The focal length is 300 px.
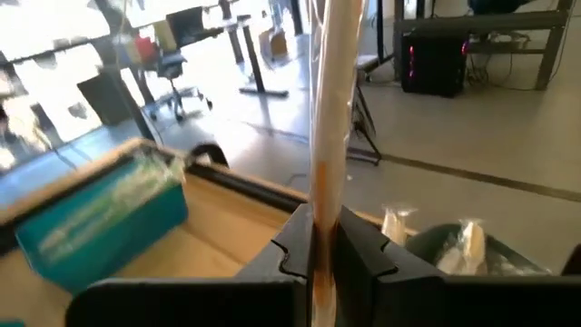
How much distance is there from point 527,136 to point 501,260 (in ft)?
7.073

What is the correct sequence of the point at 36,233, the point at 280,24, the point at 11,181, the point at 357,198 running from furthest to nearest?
the point at 280,24
the point at 11,181
the point at 357,198
the point at 36,233

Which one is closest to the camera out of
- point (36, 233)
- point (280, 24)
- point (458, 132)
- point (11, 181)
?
point (36, 233)

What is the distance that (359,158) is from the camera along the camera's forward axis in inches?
77.62

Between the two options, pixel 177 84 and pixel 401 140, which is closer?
pixel 401 140

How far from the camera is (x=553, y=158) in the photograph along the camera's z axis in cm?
167.3

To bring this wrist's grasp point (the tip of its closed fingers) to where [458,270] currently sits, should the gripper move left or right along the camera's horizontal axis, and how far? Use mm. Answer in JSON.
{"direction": "right", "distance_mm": 108}

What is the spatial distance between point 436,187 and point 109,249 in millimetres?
1626

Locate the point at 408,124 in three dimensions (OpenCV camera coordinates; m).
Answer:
(0.860, -0.291, 2.248)

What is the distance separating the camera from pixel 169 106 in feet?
11.082

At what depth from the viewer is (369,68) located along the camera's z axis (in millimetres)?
3158

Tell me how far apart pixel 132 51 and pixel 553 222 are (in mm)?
2513

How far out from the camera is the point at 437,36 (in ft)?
7.704

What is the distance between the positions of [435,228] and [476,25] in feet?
8.984

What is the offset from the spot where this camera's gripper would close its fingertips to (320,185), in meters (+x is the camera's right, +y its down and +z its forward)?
(-0.004, -0.012, -0.025)

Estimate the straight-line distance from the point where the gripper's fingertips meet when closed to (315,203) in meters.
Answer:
0.024

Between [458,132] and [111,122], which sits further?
[111,122]

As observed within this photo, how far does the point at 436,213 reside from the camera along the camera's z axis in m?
1.484

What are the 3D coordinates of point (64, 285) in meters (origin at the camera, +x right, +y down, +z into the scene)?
(-0.267, 0.141, 0.334)

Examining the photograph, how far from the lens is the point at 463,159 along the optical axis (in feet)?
5.904

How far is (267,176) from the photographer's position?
1997 mm

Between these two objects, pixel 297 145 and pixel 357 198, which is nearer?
pixel 357 198

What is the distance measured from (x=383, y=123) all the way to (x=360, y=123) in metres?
0.595

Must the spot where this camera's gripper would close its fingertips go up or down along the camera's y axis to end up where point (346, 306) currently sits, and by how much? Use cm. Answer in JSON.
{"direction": "down", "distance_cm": 2.0}

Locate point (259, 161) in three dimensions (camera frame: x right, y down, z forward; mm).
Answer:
(-276, -13, 2186)

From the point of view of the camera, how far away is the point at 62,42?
106.67 inches

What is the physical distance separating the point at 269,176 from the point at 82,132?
2.261m
